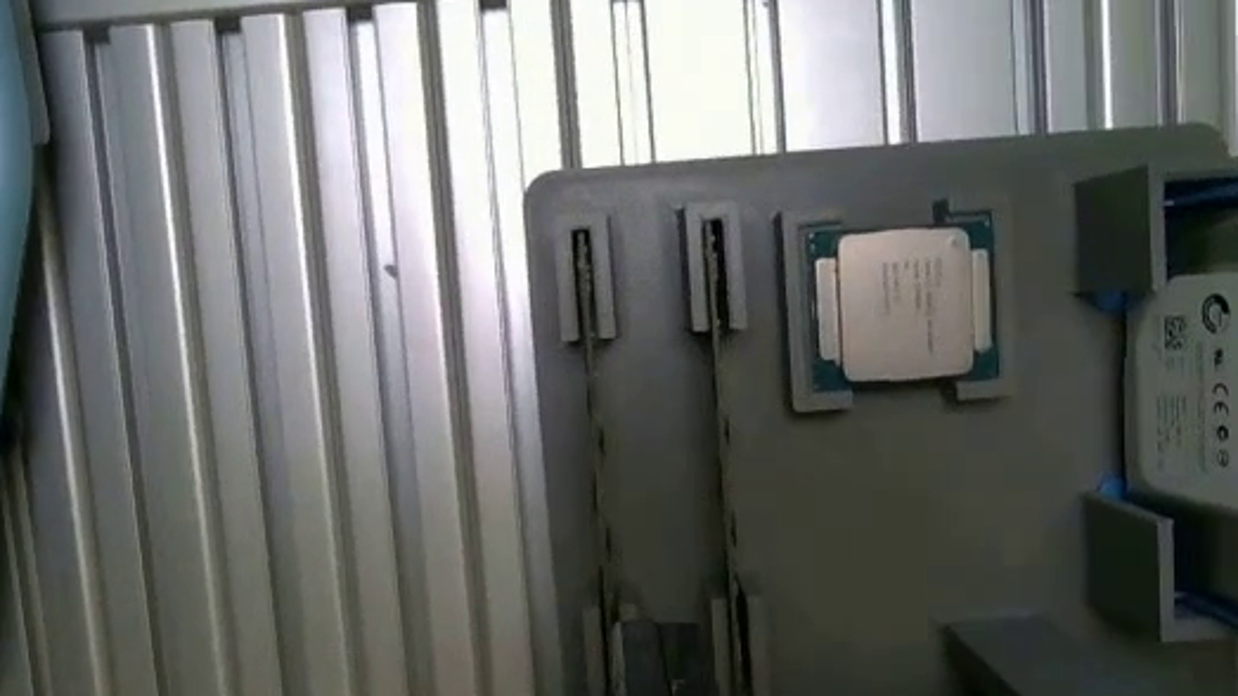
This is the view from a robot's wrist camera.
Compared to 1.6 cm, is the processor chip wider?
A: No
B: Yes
B
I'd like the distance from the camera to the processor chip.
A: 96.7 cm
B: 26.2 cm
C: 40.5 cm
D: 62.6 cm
B
